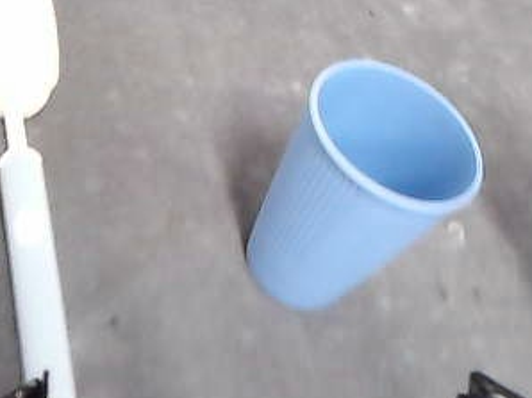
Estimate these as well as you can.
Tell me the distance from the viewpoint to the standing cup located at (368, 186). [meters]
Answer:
I'd estimate 0.316 meters.
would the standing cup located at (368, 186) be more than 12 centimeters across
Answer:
No.
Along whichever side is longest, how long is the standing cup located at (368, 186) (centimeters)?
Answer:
I make the standing cup located at (368, 186) about 12.0 centimeters.
